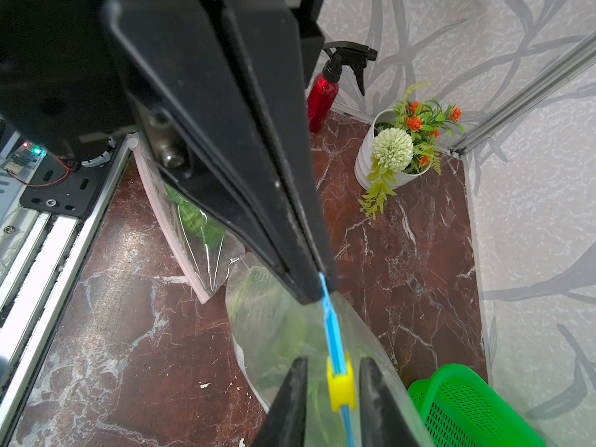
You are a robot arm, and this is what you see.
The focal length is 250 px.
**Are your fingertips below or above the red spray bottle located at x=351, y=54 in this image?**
The fingertips appear below the red spray bottle located at x=351, y=54 in the image.

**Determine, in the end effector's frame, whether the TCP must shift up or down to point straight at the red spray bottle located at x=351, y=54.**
Move up.

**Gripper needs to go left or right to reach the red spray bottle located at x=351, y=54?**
The red spray bottle located at x=351, y=54? right.

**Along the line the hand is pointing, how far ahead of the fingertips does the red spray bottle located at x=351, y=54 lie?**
Around 400 millimetres to go.

